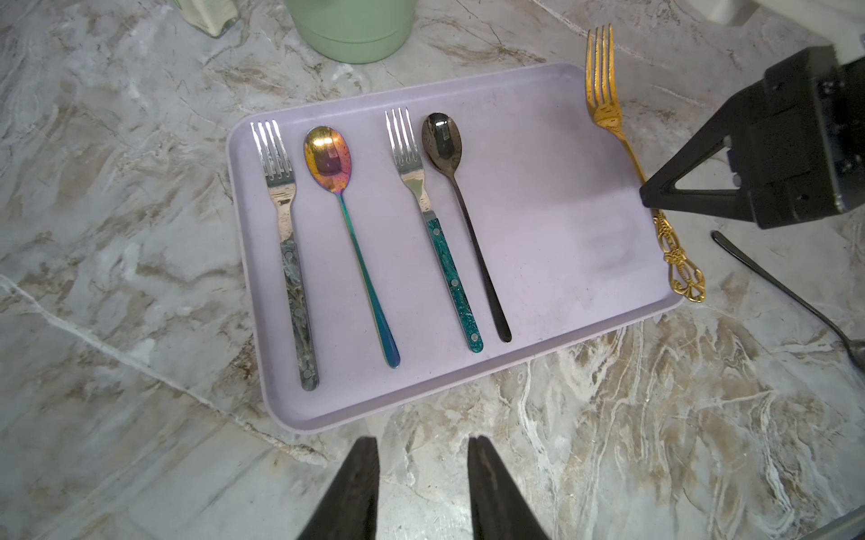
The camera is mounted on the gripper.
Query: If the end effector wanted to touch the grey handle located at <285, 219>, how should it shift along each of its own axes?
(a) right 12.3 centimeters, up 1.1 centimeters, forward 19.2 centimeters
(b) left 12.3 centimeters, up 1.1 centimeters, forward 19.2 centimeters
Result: (b)
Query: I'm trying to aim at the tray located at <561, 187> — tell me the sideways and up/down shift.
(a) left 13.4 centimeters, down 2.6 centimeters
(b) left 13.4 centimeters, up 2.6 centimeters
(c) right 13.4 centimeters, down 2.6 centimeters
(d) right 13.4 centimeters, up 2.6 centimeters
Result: (d)
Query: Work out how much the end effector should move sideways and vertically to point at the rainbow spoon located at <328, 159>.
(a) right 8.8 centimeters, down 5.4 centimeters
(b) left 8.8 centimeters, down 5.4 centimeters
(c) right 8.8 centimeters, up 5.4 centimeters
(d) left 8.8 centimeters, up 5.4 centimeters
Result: (d)
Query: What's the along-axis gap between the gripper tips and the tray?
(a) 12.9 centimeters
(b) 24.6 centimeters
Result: (b)
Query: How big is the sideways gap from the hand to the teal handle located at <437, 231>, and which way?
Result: right 0.8 centimeters
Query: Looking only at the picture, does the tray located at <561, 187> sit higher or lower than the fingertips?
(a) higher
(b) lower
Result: (a)
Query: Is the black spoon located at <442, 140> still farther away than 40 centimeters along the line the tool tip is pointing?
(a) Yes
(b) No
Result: (b)
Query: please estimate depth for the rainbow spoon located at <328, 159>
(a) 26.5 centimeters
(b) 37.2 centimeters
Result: (a)
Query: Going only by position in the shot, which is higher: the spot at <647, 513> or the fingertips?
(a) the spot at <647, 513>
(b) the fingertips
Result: (b)
